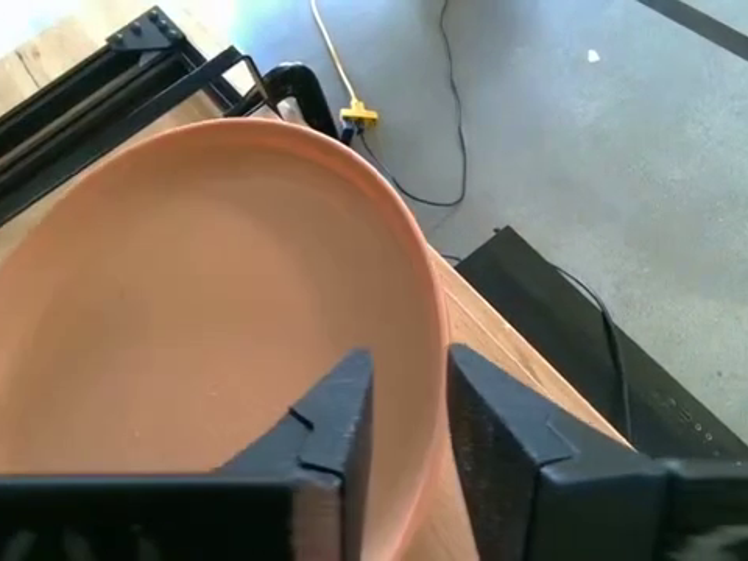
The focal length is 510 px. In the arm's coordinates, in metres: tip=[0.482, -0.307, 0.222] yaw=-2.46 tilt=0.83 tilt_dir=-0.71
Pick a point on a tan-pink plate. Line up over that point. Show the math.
Tan-pink plate: pixel (222, 264)
Going straight down, the gripper lands at: (424, 408)
Offset right in the picture: about -0.079 m
Offset up in the picture: about 0.064 m
Picture right, in the arm's axes = (cos(yaw), sin(yaw)) = (cos(-2.46), sin(-2.46)) = (-0.777, -0.630)
Picture up, in the arm's axes = (-sin(yaw), cos(yaw)) = (0.630, -0.777)
Move = offset right * picture right + offset up * picture up = -0.079 * (-0.777, -0.630) + 0.064 * (0.630, -0.777) = (0.102, 0.000) m
New position = tip + move = (0.482, -0.307) + (0.102, 0.000) = (0.584, -0.307) m
Distance to move = sqrt(0.102^2 + 0.000^2) = 0.102 m
Lined up before moving (within 0.02 m)? 0.102 >= 0.02, so no
